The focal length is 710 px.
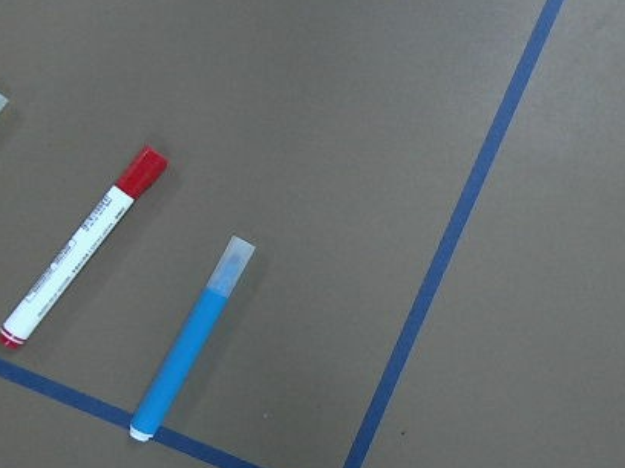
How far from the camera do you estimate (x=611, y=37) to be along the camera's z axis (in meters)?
0.444

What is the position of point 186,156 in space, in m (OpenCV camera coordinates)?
(-0.077, -0.047, 0.443)

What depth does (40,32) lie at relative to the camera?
45.0cm

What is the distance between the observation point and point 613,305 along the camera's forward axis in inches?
17.00

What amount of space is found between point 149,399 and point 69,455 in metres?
0.061

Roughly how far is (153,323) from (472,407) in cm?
20.2

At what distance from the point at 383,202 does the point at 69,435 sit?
236 mm

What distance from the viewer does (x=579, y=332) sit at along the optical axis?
16.97 inches

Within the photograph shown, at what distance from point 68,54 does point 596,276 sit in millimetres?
356

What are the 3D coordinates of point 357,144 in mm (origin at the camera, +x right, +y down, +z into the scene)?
(28, -56, 442)

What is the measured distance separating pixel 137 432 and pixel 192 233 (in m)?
0.122

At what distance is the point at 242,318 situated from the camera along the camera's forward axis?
43.5 cm

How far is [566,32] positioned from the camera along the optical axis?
0.445 meters

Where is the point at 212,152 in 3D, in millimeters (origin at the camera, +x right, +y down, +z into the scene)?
(-61, -50, 443)

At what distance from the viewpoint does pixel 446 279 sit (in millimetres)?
435

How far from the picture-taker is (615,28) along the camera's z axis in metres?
0.445

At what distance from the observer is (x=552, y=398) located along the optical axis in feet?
1.405

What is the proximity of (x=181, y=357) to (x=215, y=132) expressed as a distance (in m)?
0.139
